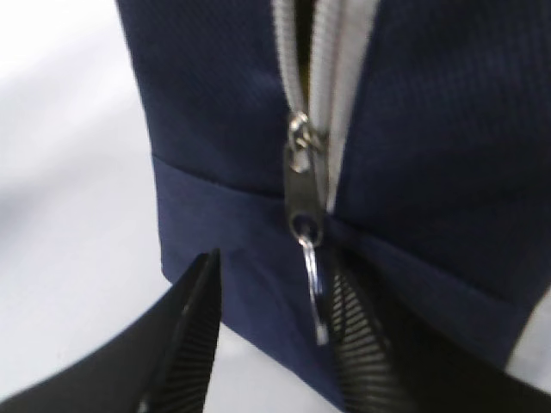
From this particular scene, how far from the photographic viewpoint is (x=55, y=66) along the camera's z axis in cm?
36.3

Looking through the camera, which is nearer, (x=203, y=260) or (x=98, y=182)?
(x=203, y=260)

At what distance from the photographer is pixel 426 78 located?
0.265ft

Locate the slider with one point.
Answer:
[301, 186]

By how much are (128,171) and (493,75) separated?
239 millimetres

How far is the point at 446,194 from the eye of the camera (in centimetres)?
9.6

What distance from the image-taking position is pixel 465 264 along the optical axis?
107 mm

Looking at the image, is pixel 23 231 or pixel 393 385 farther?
pixel 23 231

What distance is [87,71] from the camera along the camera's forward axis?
13.99 inches

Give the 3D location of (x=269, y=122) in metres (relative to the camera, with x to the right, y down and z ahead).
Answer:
(-0.002, -0.017, 0.106)

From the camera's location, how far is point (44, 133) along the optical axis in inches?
11.88

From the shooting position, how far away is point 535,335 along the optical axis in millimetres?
189

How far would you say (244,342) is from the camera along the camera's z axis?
0.634 feet

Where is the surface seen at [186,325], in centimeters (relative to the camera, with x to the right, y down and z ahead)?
(-1.8, 2.6, 8.2)

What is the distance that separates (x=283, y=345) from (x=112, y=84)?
0.878ft

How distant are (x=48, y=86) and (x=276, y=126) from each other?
1.007 feet

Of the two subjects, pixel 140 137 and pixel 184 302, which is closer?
pixel 184 302
